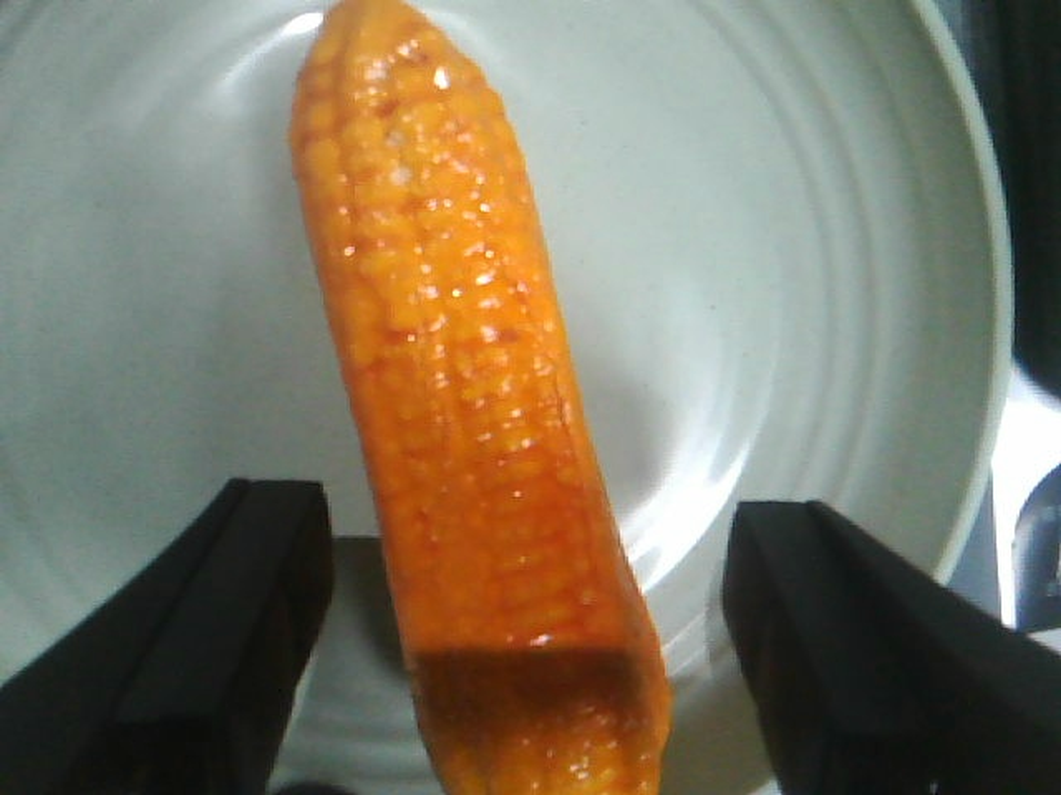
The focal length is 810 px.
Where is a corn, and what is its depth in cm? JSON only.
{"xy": [528, 633], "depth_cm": 11.2}
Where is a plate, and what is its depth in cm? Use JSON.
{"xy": [765, 174], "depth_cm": 15.7}
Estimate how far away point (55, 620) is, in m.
0.141
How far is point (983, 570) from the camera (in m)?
0.153
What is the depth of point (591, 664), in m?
0.113
